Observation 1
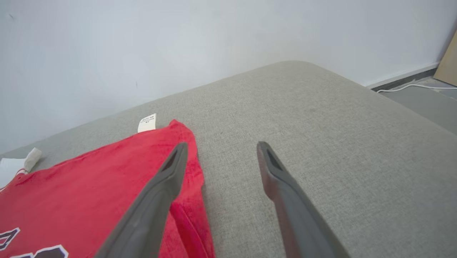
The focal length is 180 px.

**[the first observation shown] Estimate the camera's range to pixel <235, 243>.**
14 centimetres

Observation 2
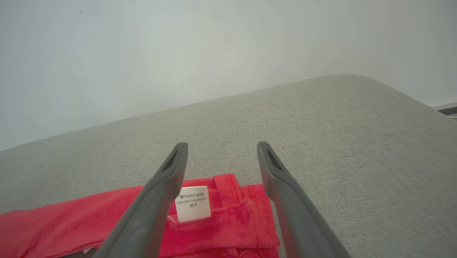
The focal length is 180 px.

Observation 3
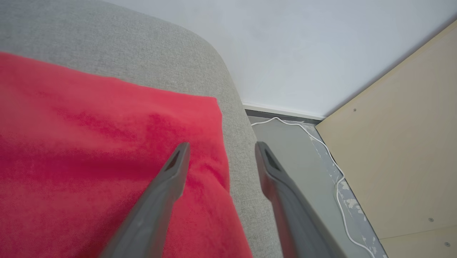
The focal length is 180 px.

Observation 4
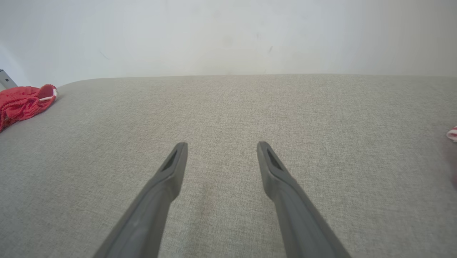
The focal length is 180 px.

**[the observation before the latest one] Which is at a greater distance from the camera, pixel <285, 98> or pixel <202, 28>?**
Pixel <285, 98>

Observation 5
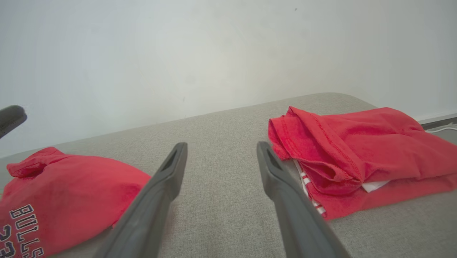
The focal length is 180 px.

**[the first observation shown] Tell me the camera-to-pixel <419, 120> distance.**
19 centimetres

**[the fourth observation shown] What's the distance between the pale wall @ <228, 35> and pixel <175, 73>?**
21 centimetres

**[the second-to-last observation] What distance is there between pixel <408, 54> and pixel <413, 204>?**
41 centimetres

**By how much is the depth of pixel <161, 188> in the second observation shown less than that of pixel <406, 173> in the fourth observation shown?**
5 centimetres

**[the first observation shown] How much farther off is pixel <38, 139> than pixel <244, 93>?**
21 centimetres

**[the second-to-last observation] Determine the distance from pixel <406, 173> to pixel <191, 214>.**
17 centimetres

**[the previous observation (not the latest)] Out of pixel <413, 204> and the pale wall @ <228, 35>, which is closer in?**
Pixel <413, 204>

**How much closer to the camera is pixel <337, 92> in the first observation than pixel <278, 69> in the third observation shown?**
32 centimetres

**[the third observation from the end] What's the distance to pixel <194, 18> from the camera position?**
41 centimetres

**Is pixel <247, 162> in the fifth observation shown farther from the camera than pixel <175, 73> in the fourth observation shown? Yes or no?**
No

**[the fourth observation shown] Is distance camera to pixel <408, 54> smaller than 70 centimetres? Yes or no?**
Yes

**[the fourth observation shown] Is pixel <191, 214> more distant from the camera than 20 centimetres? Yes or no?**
No

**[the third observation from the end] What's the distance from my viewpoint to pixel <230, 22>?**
43 centimetres

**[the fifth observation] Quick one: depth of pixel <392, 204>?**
17 centimetres

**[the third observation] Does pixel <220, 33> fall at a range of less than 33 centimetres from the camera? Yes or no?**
No

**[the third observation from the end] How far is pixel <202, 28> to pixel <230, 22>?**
7 centimetres

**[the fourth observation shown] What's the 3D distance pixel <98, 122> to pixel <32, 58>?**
82 centimetres

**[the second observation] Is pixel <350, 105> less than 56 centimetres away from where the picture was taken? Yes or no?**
Yes

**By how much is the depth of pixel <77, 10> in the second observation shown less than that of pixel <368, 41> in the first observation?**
18 centimetres

